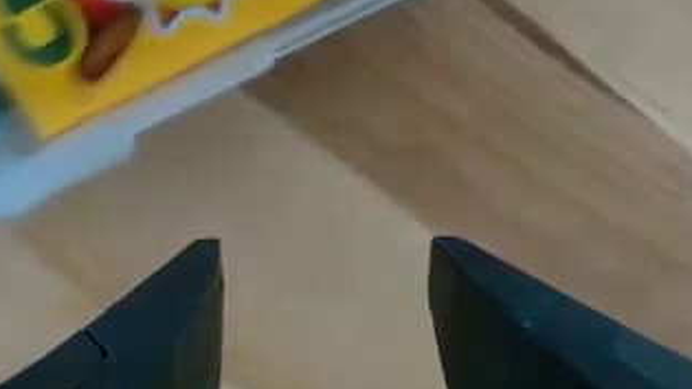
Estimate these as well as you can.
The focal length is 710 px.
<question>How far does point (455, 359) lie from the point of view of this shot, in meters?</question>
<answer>0.098 m.</answer>
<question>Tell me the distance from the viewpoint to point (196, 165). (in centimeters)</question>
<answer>14.8 cm.</answer>
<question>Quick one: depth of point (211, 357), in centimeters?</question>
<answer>9.0 cm.</answer>
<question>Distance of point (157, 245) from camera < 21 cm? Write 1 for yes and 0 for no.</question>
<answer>1</answer>
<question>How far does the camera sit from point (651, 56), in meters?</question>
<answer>0.154 m.</answer>
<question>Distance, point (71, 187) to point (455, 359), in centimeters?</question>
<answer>9.0 cm.</answer>
